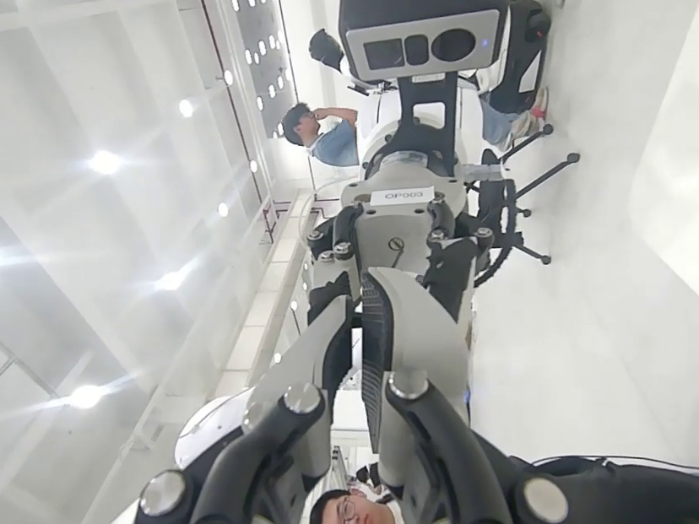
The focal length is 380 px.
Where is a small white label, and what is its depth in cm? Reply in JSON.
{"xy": [383, 197], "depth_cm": 21.3}
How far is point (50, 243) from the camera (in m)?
3.60
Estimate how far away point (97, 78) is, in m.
4.01
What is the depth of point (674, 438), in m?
1.33
